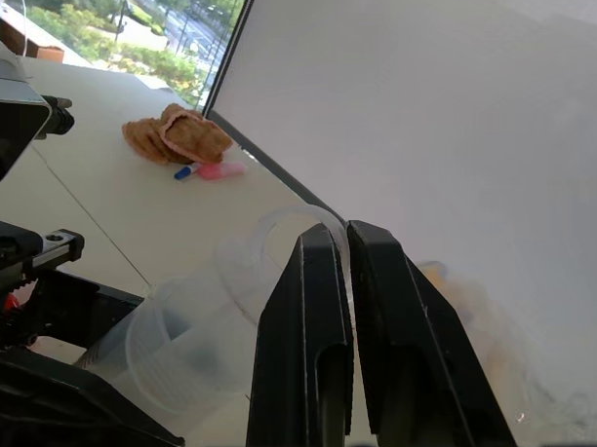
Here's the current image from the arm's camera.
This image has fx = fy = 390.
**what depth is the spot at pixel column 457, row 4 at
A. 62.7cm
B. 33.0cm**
A

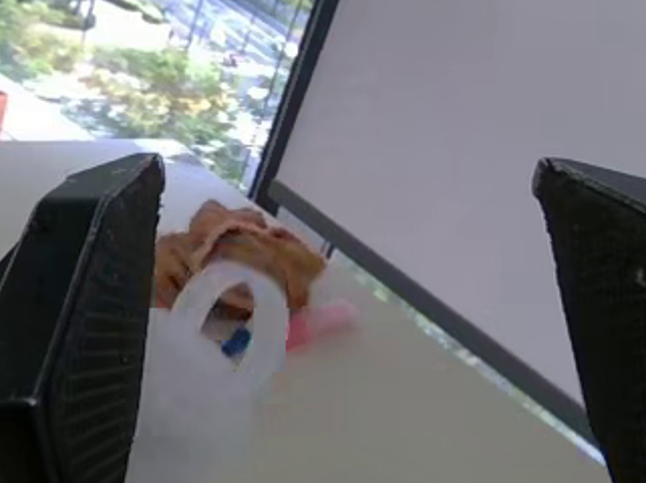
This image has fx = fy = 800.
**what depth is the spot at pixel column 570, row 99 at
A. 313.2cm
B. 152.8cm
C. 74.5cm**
C

